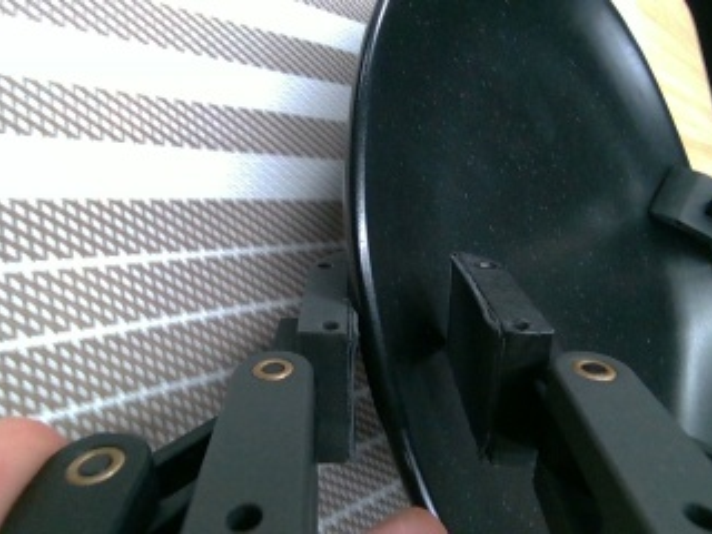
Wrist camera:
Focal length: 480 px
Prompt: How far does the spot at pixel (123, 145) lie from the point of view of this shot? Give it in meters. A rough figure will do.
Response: The distance between the lens and the spot at pixel (123, 145) is 0.10 m.

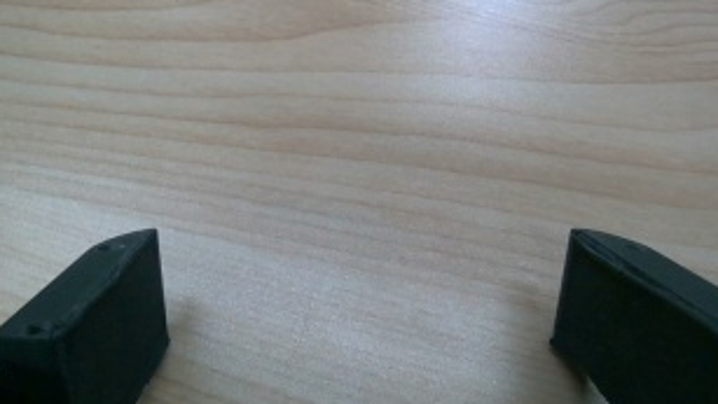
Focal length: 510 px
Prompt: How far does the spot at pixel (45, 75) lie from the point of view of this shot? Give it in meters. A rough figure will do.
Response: The distance between the lens and the spot at pixel (45, 75) is 0.13 m.

